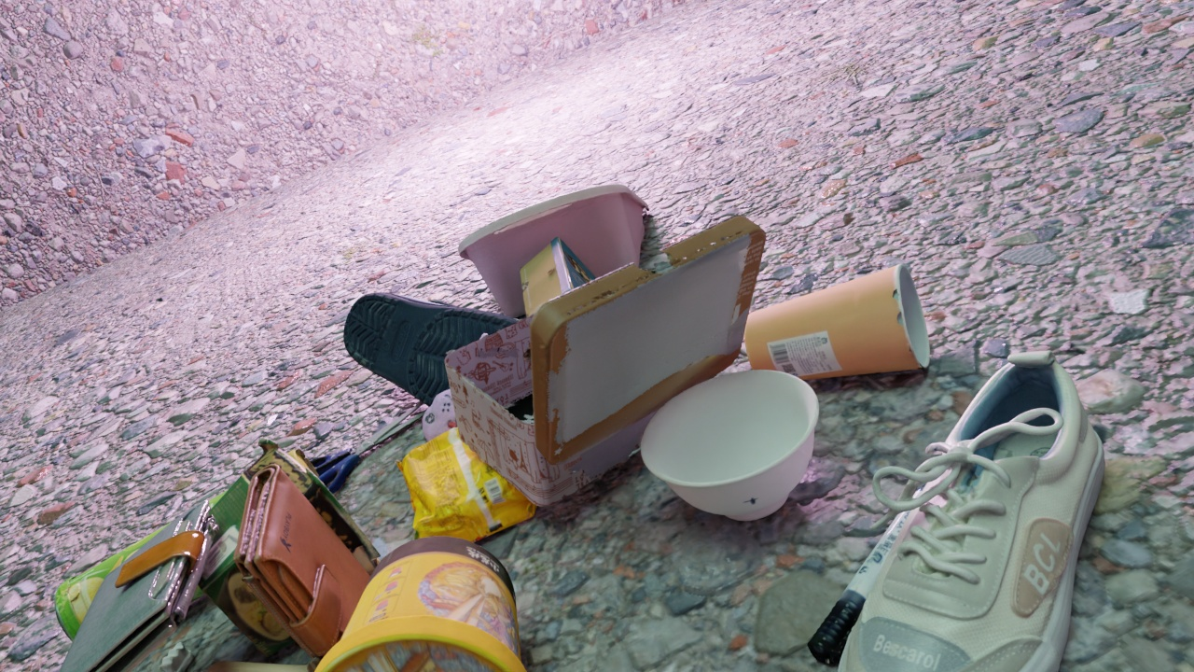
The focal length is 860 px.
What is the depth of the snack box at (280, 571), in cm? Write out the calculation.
Opposite edges: (211, 503), (339, 632)
Physical size parallel to the image plane ≈ 13.5 cm
Size in the image = sqrt((339 - 211)^2 + (632 - 503)^2) = 182 px
Depth = focal length * physical size / size in the image = 860 * 13.5 / 182 = 63.8 cm
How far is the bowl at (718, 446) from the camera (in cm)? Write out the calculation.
Opposite edges: (640, 445), (814, 445)
Physical size parallel to the image plane ≈ 11.5 cm
Size in the image = 814 - 640 = 174 px
Depth = focal length * physical size / size in the image = 860 * 11.5 / 174 = 56.8 cm
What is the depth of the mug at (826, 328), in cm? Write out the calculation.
Opposite edges: (749, 361), (923, 310)
Physical size parallel to the image plane ≈ 13.8 cm
Size in the image = sqrt((923 - 749)^2 + (361 - 310)^2) = 181 px
Depth = focal length * physical size / size in the image = 860 * 13.8 / 181 = 65.6 cm
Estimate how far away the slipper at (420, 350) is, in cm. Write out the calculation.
Opposite edges: (358, 298), (510, 325)
Physical size parallel to the image plane ≈ 15.6 cm
Size in the image = sqrt((510 - 358)^2 + (325 - 298)^2) = 154 px
Depth = focal length * physical size / size in the image = 860 * 15.6 / 154 = 87.1 cm
